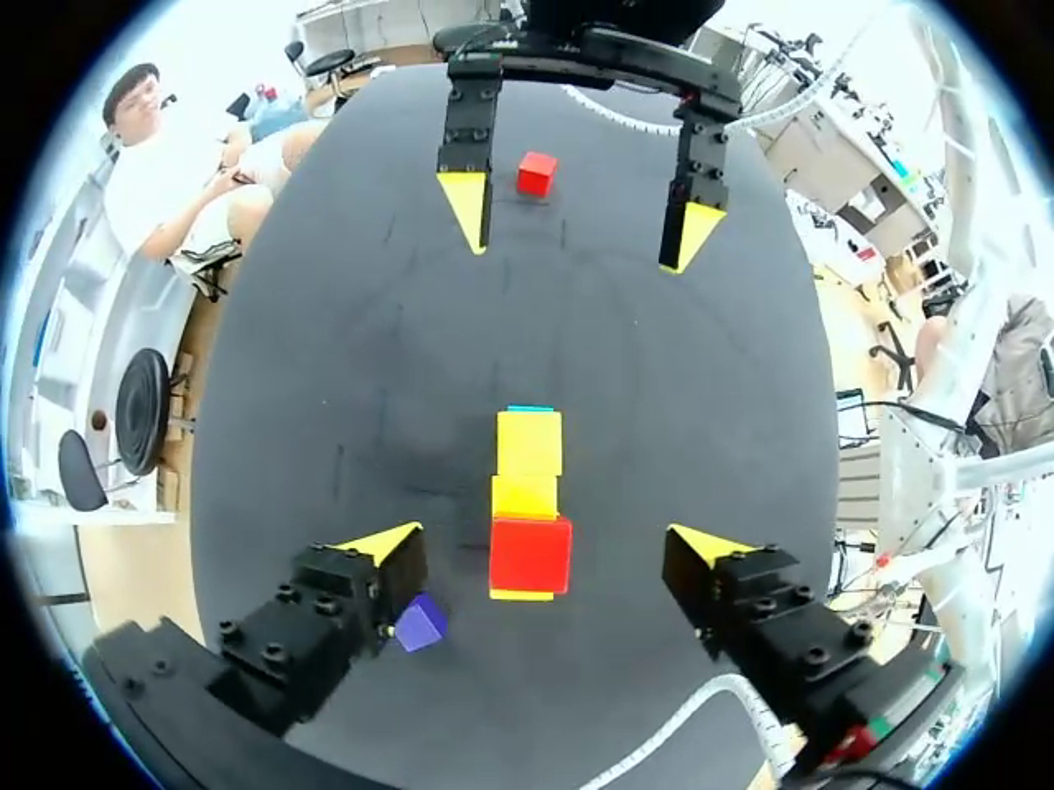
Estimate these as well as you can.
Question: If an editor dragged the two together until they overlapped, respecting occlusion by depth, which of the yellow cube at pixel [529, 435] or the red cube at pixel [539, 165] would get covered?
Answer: The red cube

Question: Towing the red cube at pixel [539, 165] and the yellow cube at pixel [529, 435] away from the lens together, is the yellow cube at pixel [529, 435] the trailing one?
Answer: Yes

